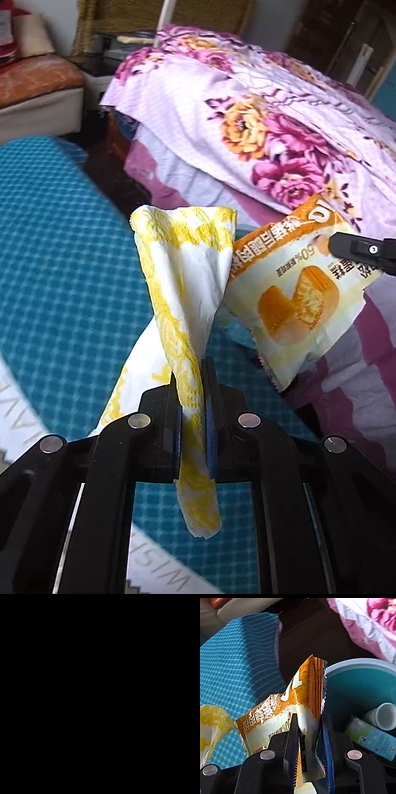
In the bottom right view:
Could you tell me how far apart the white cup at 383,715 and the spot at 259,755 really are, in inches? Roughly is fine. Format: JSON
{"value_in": 13}
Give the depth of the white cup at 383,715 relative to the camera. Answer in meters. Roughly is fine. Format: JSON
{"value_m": 0.36}
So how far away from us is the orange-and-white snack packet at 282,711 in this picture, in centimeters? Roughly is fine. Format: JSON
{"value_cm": 14}
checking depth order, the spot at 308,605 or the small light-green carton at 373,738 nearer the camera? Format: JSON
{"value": "small light-green carton at 373,738"}
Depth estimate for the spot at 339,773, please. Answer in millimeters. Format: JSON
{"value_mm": 75}
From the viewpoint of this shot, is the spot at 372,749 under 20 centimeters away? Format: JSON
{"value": false}
